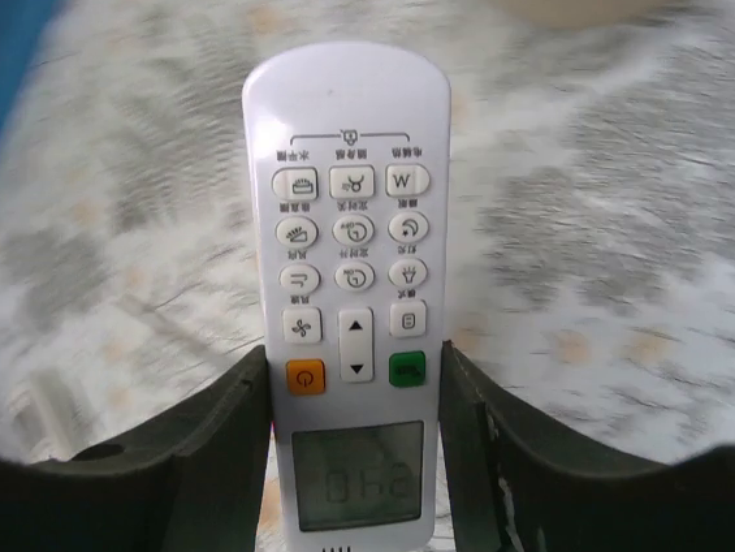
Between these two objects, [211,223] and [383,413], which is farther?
[211,223]

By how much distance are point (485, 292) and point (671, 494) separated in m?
0.187

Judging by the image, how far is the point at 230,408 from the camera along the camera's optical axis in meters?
0.094

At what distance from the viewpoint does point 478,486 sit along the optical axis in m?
0.091

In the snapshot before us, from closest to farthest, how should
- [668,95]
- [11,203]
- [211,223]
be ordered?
[668,95]
[211,223]
[11,203]

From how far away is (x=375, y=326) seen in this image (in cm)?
12.5

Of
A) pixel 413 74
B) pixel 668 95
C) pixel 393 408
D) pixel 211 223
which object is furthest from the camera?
pixel 211 223

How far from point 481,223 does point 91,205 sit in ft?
0.821

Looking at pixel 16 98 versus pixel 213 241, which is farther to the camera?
pixel 16 98

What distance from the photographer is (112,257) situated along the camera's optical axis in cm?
32.7

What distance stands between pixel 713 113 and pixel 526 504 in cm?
17.5

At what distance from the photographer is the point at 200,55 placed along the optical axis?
10.59 inches

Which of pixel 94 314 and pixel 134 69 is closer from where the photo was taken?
pixel 134 69

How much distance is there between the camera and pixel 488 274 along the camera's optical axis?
8.82 inches

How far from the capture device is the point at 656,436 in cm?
20.6

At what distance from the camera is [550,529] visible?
2.26 inches

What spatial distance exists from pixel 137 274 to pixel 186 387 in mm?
78

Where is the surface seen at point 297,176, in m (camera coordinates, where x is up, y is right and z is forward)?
(0.022, -0.015, 0.112)

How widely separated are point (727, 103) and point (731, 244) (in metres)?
0.049

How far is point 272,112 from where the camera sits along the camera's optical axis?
108 mm

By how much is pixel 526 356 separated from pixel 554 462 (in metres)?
0.162

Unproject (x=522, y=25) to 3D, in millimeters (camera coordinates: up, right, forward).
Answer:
(98, 60, 201)

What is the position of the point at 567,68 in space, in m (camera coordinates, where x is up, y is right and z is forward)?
(0.079, 0.077, 0.197)
